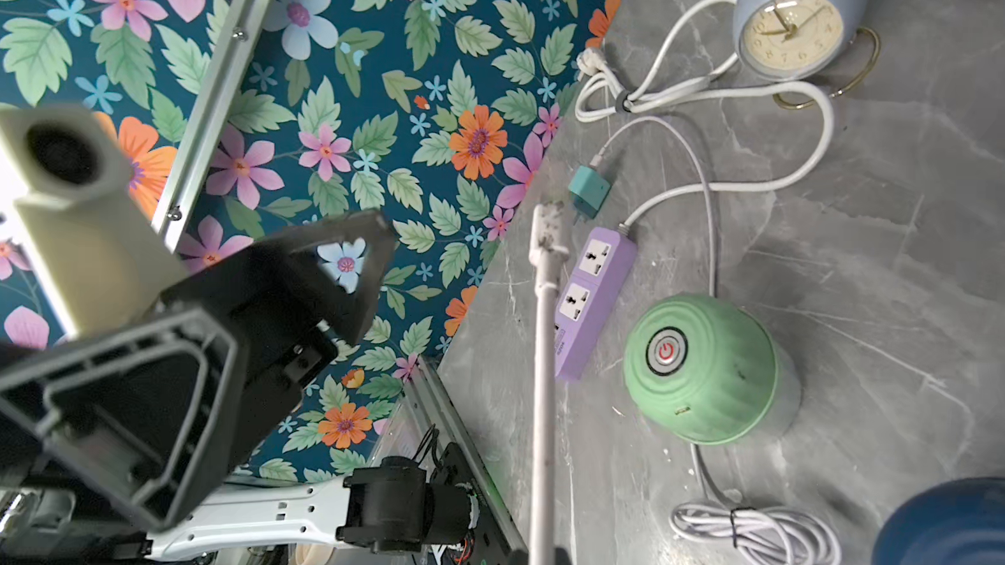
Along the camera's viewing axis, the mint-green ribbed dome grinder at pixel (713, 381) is 24.4 centimetres out.
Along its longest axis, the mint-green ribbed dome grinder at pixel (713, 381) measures 11.9 centimetres.
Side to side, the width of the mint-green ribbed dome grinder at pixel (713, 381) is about 8.0 centimetres.
